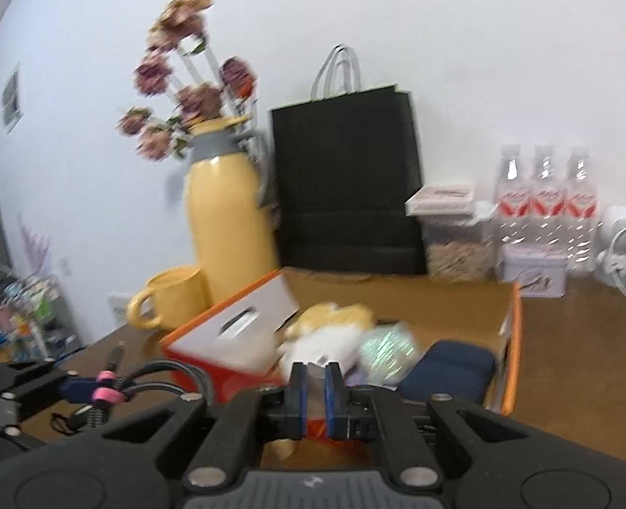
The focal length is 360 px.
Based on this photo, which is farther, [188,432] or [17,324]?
[17,324]

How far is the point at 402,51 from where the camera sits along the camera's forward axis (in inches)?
22.81

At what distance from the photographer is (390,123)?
0.522 meters

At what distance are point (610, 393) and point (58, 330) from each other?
85.14 inches

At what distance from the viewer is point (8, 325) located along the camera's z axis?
1579mm

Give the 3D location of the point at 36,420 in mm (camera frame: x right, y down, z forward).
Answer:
(-359, 203, 324)

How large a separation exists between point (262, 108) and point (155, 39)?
0.943ft

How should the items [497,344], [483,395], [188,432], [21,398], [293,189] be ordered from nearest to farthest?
[188,432], [21,398], [483,395], [497,344], [293,189]

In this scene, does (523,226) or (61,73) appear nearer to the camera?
(523,226)

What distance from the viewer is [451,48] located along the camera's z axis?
536 millimetres

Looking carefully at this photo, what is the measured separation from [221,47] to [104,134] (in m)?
0.568

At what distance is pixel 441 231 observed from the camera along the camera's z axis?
52.6 cm

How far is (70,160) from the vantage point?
1.180 metres

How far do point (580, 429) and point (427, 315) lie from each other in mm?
239

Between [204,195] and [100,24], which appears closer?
[204,195]

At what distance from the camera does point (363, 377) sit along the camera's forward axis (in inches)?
12.66

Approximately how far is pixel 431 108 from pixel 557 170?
0.251 m

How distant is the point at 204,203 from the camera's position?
55.0 cm

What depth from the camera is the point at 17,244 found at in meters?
1.784

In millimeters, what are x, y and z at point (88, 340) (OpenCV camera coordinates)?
(-1162, 419, 1560)

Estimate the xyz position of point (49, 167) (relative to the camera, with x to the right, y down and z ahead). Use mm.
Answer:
(-1207, -432, 1298)

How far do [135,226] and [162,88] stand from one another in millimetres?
563

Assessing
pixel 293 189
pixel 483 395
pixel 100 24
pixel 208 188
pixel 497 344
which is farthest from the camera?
pixel 100 24
